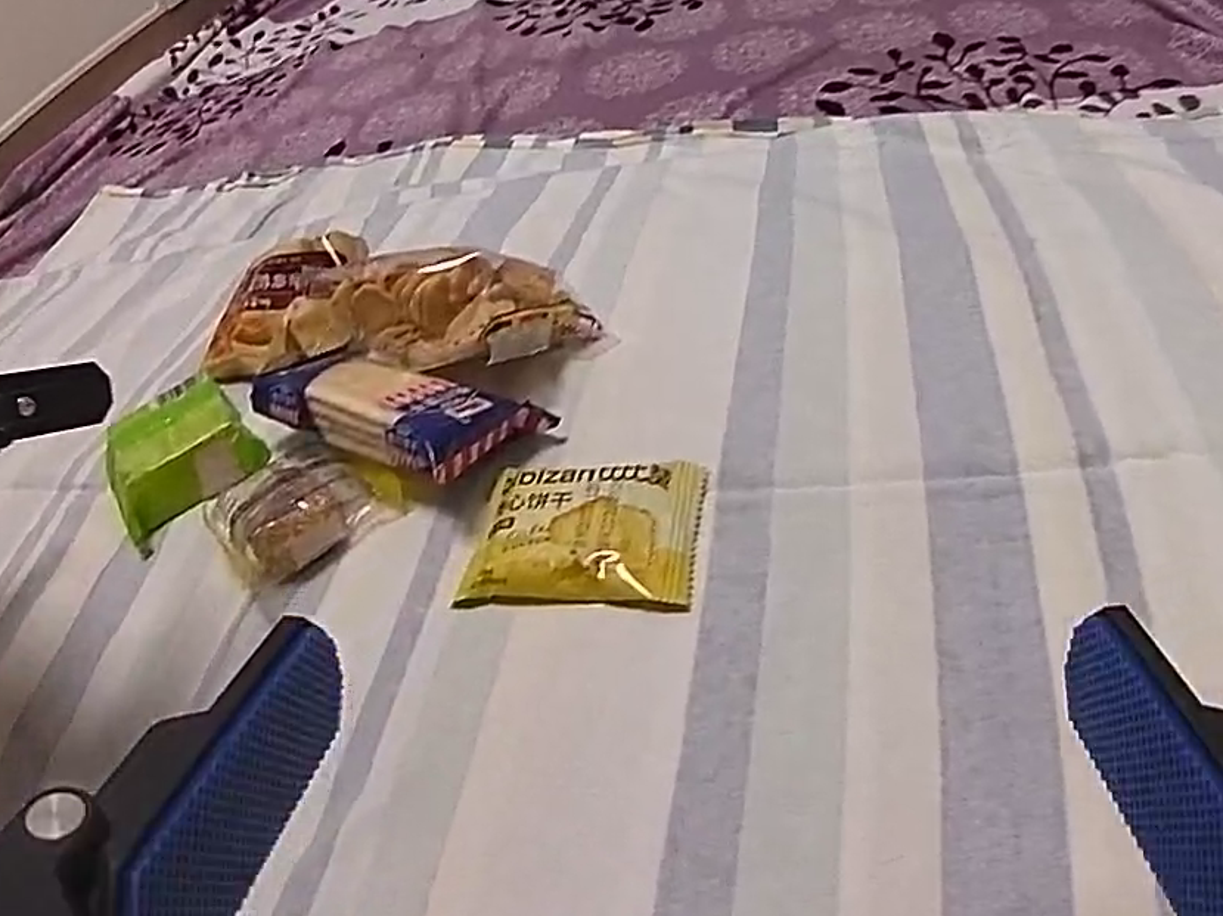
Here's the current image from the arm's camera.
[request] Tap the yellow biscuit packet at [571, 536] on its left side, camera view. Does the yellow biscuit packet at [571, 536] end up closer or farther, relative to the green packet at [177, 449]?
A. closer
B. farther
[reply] B
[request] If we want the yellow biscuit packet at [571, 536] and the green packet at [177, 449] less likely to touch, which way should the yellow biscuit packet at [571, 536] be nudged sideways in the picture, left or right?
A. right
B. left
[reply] A
